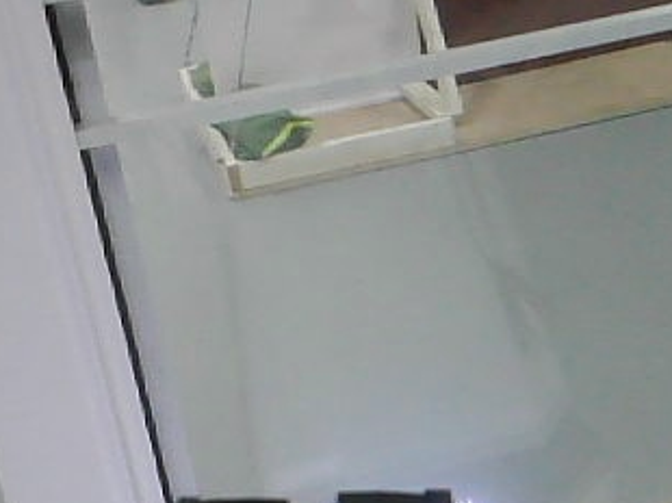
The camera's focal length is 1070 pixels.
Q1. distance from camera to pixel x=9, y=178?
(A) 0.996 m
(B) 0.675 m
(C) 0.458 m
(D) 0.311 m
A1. C

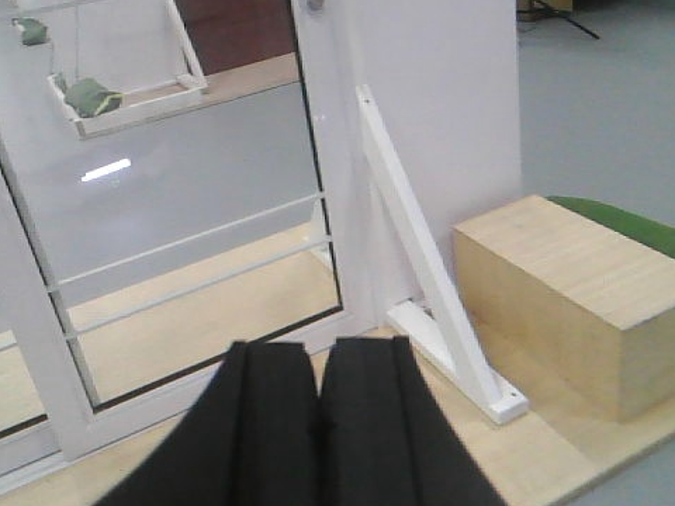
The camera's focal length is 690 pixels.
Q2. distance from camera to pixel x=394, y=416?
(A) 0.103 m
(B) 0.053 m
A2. A

